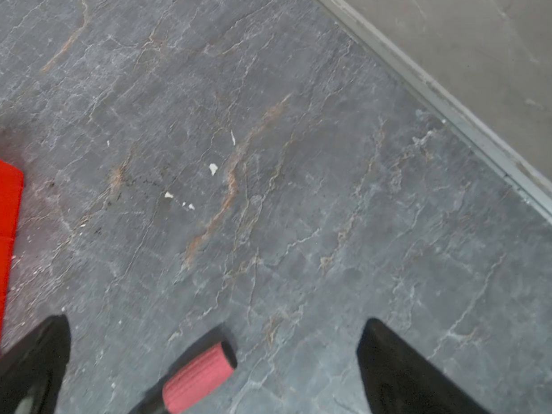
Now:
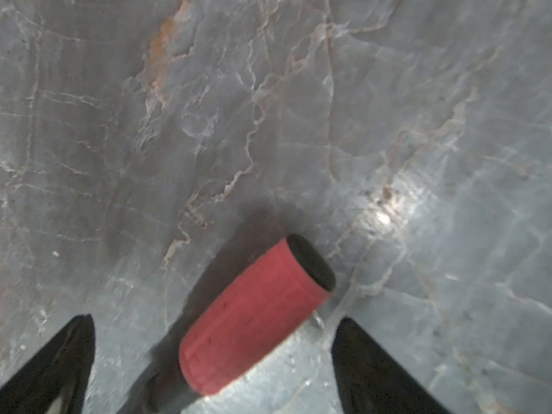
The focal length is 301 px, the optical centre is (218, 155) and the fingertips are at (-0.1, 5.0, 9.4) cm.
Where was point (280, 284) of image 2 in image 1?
[214, 360]
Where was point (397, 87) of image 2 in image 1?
[279, 290]
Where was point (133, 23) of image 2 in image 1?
[186, 233]
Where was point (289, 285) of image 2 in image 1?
[218, 362]
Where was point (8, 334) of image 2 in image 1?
[79, 360]
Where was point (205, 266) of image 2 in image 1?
[185, 349]
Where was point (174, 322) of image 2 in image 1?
[162, 377]
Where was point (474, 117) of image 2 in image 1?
[306, 312]
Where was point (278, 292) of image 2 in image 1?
[212, 364]
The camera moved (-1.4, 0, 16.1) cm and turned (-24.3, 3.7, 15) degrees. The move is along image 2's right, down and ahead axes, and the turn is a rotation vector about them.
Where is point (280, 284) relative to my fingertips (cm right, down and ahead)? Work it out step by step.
Match in image 1: (214, 360)
Lens distortion: small, but non-square pixels can throw off triangulation
Depth ≈ 9.0 cm
Right of the camera ≈ 1.9 cm
Down from the camera ≈ 3.6 cm
From the fingertips = (right, down, depth) - fingertips = (1.9, 3.6, 9.0) - (-0.1, 5.0, 9.4) = (2.0, -1.4, -0.4) cm
Between the fingers? maybe
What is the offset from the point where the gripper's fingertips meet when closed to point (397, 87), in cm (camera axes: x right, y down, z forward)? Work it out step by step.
Match in image 1: (279, 290)
Lens distortion: small
Corrected for the turn = (279, 290) rotated by (24.3, -3.7, -15) degrees = (269, 139)
Shift in x = 269 - 397 = -128 px
Pixels from centre = 269 - 218 = 51 px
Depth = (focal length · move right - pixels from centre · move ahead) / shift = (301 · (-1.4) - 51 · 16.1) / (-128) = (-421.4 - 821.1) / (-128) = -1242.5 / (-128) = 9.7 cm
Right of the camera = (x - centre x) · depth / focal length = (397 - 218) · 9.7 / 301 = 5.8 cm
Down from the camera = (y - centre y) · depth / focal length = (87 - 155) · 9.7 / 301 = -2.2 cm
From the fingertips = (right, down, depth) - fingertips = (5.8, -2.2, 9.7) - (-0.1, 5.0, 9.4) = (5.9, -7.2, 0.3) cm
Between the fingers? no
